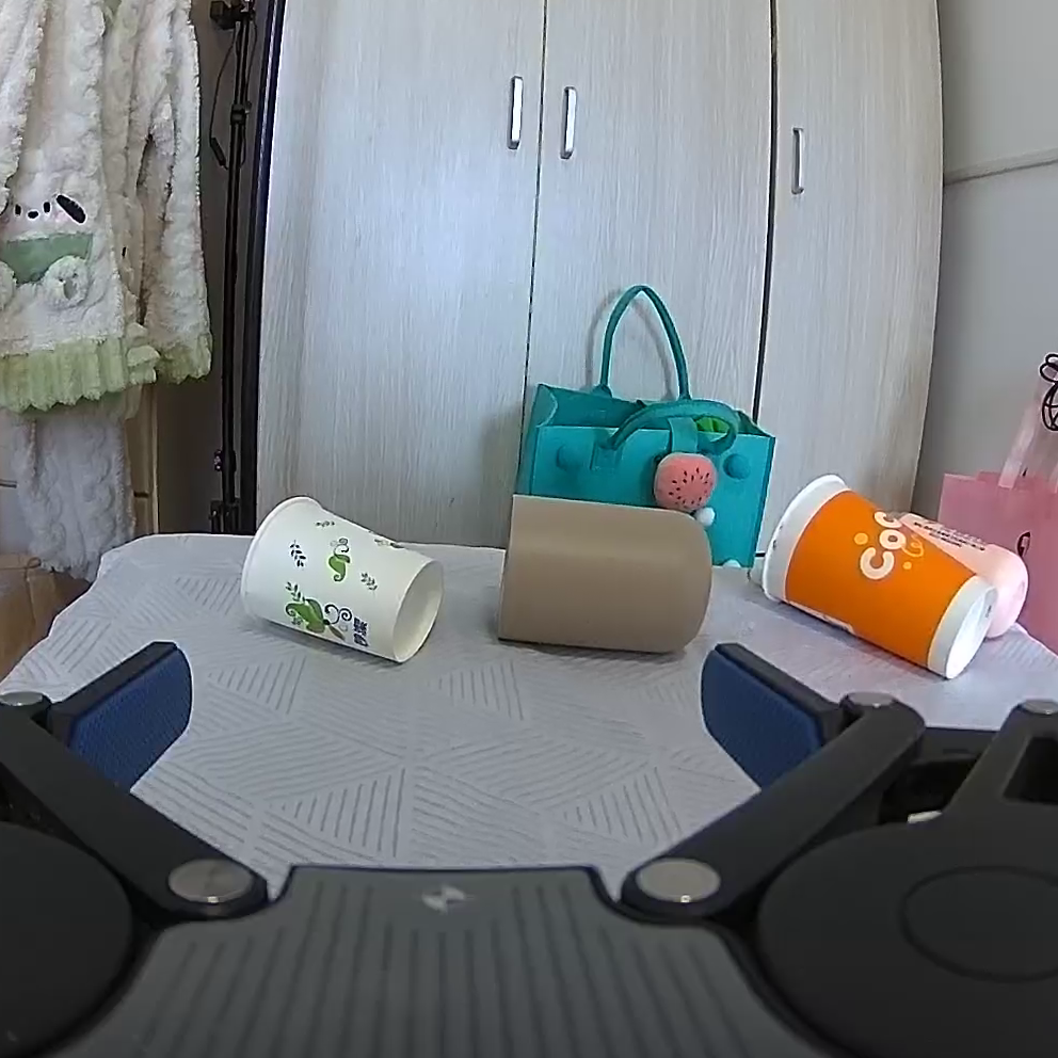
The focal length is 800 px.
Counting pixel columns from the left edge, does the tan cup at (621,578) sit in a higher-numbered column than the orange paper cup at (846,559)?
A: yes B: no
B: no
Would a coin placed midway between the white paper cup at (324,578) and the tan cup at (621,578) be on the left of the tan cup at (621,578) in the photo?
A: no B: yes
B: yes
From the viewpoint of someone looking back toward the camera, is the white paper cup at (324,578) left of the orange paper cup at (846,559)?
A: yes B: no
B: no
